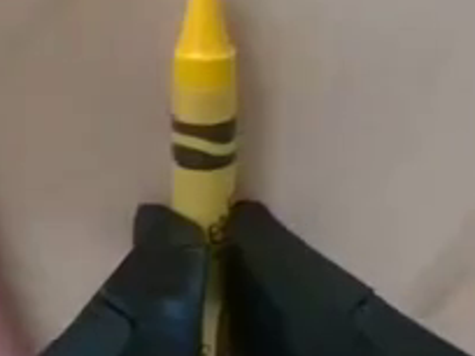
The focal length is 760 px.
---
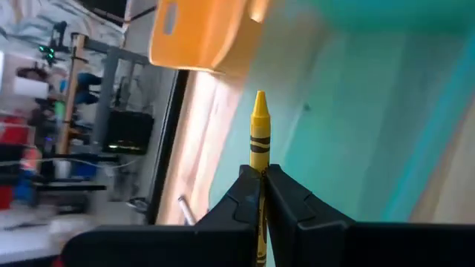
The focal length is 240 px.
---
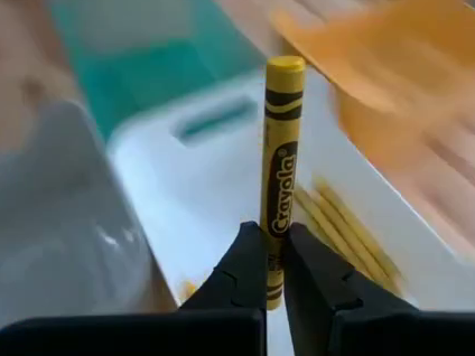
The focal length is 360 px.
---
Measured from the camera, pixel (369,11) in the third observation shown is 33.1 centimeters away.
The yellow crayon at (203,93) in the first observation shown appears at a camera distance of 9.8 centimeters.
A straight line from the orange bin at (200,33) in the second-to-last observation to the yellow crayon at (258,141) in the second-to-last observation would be 32.4 centimeters long.
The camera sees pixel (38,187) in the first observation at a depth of 10.5 centimeters.
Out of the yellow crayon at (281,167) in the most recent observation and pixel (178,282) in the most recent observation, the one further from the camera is pixel (178,282) in the most recent observation.
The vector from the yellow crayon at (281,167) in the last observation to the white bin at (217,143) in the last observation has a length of 15.8 centimeters.
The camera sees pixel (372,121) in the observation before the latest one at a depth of 17.7 centimeters.
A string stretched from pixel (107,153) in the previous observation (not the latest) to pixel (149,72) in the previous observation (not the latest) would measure 110.4 centimeters.
